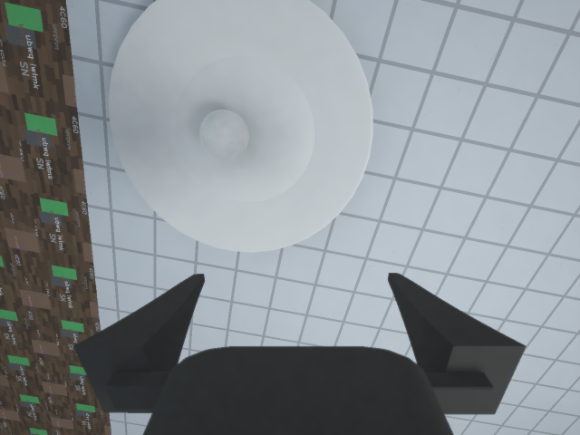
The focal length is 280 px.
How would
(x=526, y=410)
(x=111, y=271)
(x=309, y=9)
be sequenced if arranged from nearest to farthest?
1. (x=309, y=9)
2. (x=111, y=271)
3. (x=526, y=410)

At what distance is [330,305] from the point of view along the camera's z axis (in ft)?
1.161

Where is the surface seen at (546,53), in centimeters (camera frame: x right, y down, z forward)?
(21.8, -13.9, 23.8)

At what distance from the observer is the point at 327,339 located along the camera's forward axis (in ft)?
1.236

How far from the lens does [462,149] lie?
0.272 meters

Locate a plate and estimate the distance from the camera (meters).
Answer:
(277, 100), 0.256 meters

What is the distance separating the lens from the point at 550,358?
1.231ft

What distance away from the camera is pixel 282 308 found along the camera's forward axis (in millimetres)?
358

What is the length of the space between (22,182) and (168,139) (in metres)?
1.330

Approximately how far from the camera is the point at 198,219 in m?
0.295

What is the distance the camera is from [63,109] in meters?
1.035

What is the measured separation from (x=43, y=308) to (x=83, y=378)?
1.703 ft

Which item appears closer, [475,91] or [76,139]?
[475,91]

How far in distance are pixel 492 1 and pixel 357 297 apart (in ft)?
1.017

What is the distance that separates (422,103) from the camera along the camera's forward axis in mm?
257

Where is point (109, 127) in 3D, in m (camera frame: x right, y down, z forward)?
(-0.178, -0.089, 0.276)

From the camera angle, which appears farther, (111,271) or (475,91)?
(111,271)

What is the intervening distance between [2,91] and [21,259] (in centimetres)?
74.9
